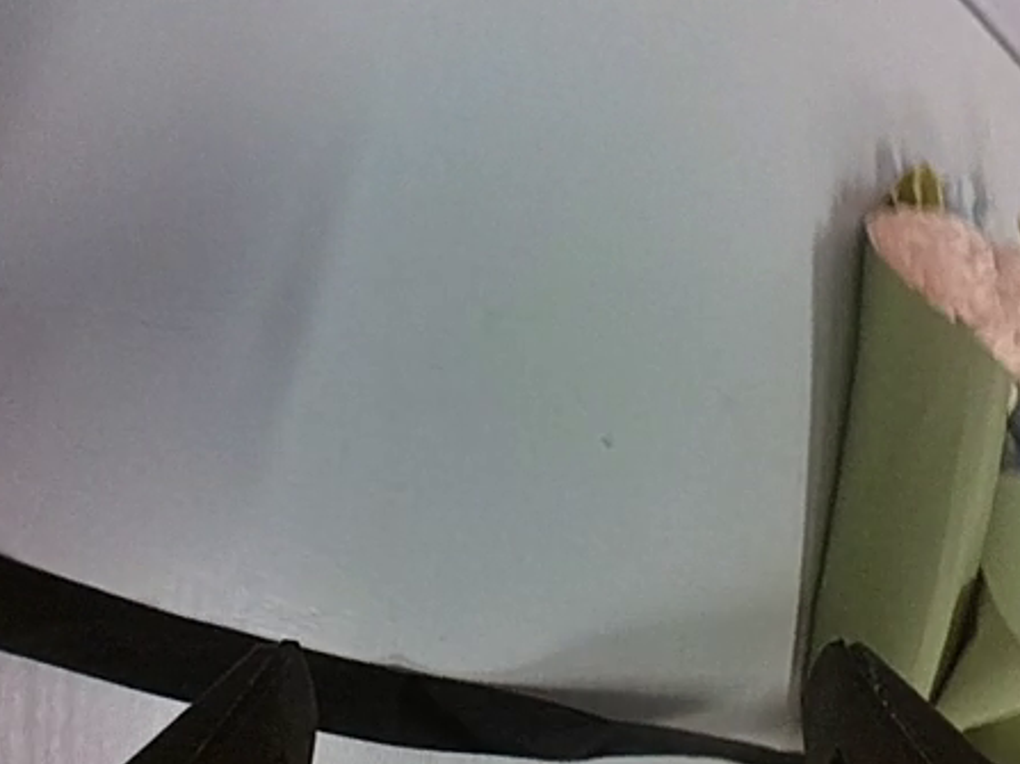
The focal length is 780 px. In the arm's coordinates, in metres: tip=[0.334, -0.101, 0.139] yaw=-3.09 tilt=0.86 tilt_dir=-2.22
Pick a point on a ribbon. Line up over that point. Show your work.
Ribbon: pixel (87, 637)
Spot straight below the gripper: (281, 543)
Gap right in the picture ≈ -0.056 m
Gap up in the picture ≈ -0.027 m
Picture right, in the arm's axes = (cos(yaw), sin(yaw)) = (cos(-3.09), sin(-3.09)) = (-0.999, -0.052)
Picture up, in the arm's axes = (-sin(yaw), cos(yaw)) = (0.052, -0.999)
Move = gap right · picture right + gap up · picture up = -0.056 · (-0.999, -0.052) + (-0.027) · (0.052, -0.999) = (0.055, 0.030) m
Target = tip + move = (0.334, -0.101) + (0.055, 0.030) = (0.389, -0.071) m
Distance to move = √(0.055² + 0.030²) = 0.063 m
Already lined up (within 0.02 m)? 0.063 ≥ 0.02, so no
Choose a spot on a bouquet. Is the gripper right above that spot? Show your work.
Bouquet: pixel (929, 486)
Spot straight below the gripper: (281, 543)
Gap right in the picture ≈ 0.237 m
Gap up in the picture ≈ 0.006 m
Picture right, in the arm's axes = (cos(yaw), sin(yaw)) = (cos(-3.09), sin(-3.09)) = (-0.999, -0.052)
Picture up, in the arm's axes = (-sin(yaw), cos(yaw)) = (0.052, -0.999)
Move = gap right · picture right + gap up · picture up = 0.237 · (-0.999, -0.052) + 0.006 · (0.052, -0.999) = (-0.236, -0.018) m
Target = tip + move = (0.334, -0.101) + (-0.236, -0.018) = (0.098, -0.119) m
Distance to move = √((-0.236)² + (-0.018)²) = 0.237 m
Lined up (within 0.02 m)? 0.237 ≥ 0.02, so no
